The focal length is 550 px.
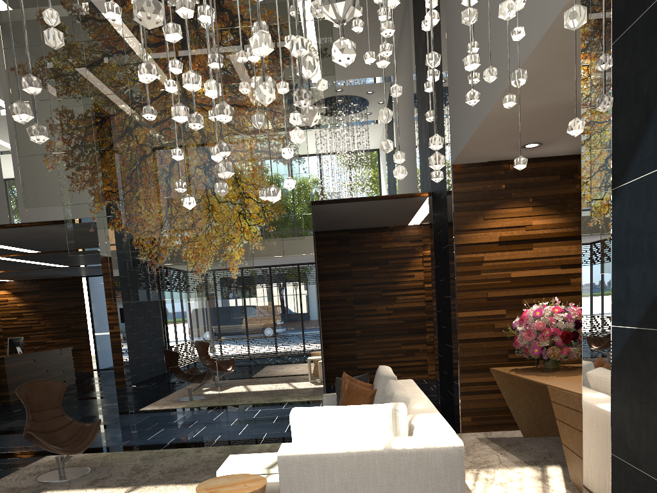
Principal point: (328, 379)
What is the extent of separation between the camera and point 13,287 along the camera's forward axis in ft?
53.2

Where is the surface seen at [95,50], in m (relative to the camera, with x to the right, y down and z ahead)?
(-2.54, -3.59, 6.03)

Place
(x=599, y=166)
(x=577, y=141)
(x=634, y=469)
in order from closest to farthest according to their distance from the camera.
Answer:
(x=634, y=469)
(x=599, y=166)
(x=577, y=141)

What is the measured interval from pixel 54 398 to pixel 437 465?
4.20 m

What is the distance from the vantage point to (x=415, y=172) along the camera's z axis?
695 centimetres

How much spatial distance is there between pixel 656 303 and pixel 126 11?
638 centimetres

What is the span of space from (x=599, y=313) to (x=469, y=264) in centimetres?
342

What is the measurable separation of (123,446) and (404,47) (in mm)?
5872

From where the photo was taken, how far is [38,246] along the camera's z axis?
31.2 feet

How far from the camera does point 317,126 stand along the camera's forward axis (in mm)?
6921

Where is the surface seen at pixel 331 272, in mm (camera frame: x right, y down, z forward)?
(52, -1941, 10041)

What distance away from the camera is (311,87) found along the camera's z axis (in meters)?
6.86

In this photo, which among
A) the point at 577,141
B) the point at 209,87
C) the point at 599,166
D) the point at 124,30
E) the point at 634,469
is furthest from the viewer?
the point at 124,30

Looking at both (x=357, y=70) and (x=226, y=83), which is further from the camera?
(x=357, y=70)

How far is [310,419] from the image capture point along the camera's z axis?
10.7ft

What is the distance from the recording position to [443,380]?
273 inches

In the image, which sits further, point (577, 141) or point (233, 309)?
point (233, 309)

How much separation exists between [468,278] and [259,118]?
4385 mm

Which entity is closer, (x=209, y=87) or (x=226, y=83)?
(x=209, y=87)

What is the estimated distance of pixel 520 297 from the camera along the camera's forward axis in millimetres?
5763

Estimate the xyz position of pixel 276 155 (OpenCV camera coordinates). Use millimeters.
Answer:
(-577, -2468, 6104)

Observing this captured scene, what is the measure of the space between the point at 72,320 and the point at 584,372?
16298 millimetres

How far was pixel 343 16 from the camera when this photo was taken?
1.88 ft
